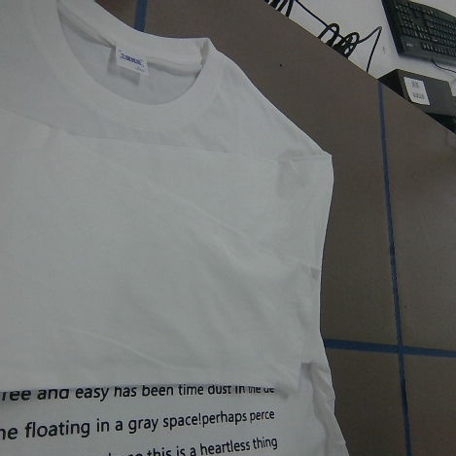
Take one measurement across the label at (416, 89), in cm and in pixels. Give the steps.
Physical size ≈ 5.0 cm
Opposite edges: (413, 78), (420, 103)
Apparent size = sqrt((420 - 413)^2 + (103 - 78)^2) = 26 px
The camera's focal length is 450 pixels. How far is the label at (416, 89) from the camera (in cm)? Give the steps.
Distance from the camera = focal length * physical size / apparent size = 450 * 5.0 / 26 = 86.5 cm
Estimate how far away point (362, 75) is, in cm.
67.2
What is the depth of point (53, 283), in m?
0.32
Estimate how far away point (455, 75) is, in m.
1.21
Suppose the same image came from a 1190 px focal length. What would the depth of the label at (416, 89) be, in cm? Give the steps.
Distance from the camera = focal length * physical size / apparent size = 1190 * 5.0 / 26 = 228.8 cm
